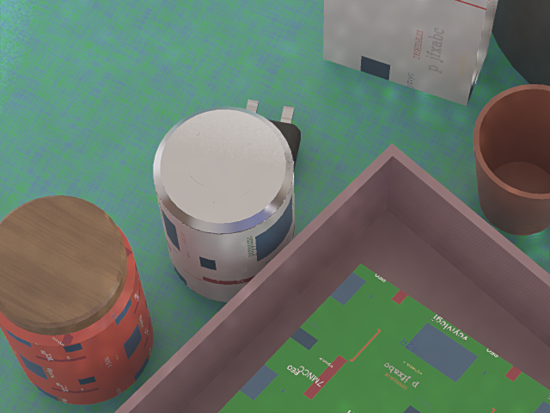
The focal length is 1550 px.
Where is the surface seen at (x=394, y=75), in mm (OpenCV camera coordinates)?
(73, -80, 944)

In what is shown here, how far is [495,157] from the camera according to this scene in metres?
0.910

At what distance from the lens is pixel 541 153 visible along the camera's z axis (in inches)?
35.88

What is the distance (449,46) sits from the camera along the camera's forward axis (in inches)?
35.00

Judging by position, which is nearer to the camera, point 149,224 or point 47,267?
point 47,267

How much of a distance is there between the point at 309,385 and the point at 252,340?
9.2 centimetres

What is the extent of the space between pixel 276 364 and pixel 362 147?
0.602 ft

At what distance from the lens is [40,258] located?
771 mm

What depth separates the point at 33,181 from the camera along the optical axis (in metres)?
0.930

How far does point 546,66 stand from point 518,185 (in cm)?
7.2

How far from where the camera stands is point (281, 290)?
0.858m

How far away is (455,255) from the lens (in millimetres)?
886

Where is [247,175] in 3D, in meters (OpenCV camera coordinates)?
(-0.015, -0.016, 0.807)

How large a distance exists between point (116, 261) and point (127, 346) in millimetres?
70

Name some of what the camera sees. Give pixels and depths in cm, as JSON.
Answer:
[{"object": "jar", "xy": [72, 300], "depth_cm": 76.2}]

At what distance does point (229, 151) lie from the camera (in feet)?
2.666

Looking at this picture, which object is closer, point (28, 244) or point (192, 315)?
point (28, 244)

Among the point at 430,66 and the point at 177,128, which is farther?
the point at 430,66
